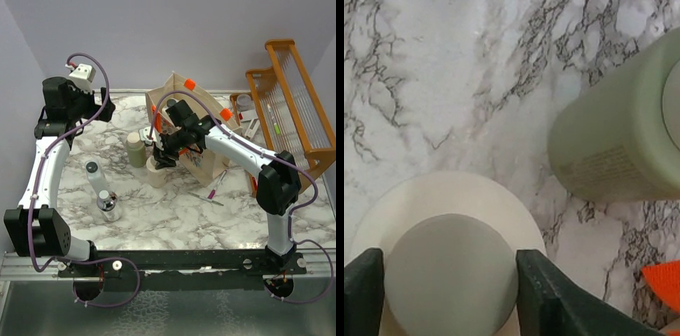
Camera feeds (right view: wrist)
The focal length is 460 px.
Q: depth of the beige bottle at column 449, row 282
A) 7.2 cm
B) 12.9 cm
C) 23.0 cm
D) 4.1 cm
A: B
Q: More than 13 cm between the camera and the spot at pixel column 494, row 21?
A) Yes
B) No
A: A
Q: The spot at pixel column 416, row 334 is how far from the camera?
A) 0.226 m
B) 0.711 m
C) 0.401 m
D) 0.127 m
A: D
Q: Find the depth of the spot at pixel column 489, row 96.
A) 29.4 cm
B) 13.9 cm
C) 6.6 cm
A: A
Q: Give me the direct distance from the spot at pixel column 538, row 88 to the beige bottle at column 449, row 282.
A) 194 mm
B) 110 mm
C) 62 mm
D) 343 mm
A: A
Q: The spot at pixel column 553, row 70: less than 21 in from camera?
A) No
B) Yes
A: B
